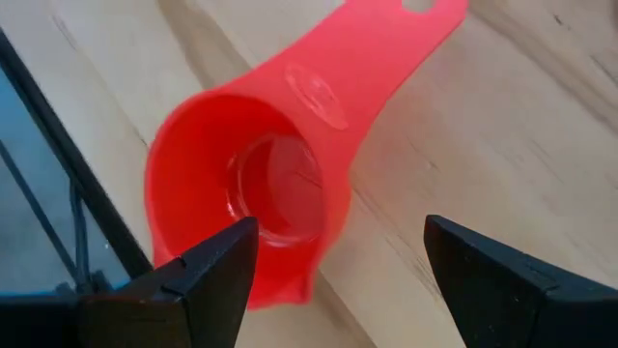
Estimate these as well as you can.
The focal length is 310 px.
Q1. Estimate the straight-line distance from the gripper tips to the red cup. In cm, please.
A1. 6.8 centimeters, roughly.

